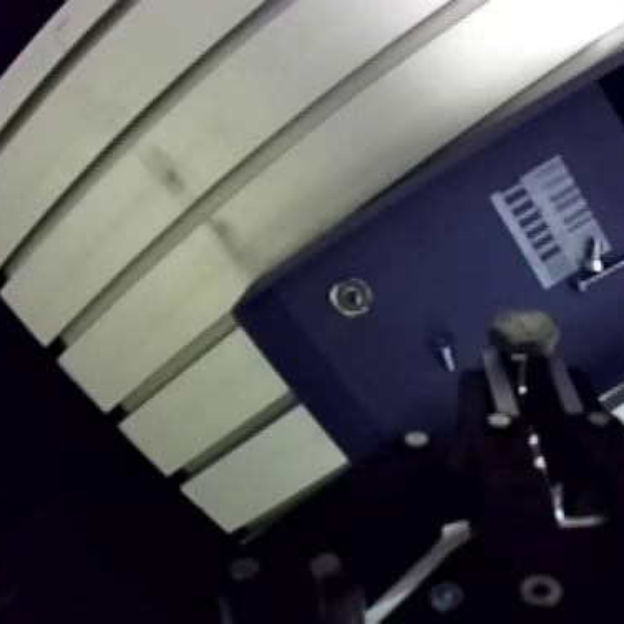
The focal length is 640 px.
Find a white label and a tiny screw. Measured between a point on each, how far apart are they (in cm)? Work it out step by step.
White label: pixel (546, 213), depth ≈ 27.2 cm
Tiny screw: pixel (440, 346), depth ≈ 29.3 cm
Offset across the image ≈ 7.4 cm
Depth offset = 29.3 − 27.2 = 2.1 cm
Total distance = √(offset across the image² + depth offset²) = √(7.4² + 2.1²) = 7.7 cm
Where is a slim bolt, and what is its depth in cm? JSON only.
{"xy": [596, 259], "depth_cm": 27.4}
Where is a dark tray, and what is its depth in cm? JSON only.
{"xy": [422, 249], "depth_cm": 27.9}
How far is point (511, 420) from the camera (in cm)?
13.8
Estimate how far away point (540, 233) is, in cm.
27.5
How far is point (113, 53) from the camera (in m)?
0.251
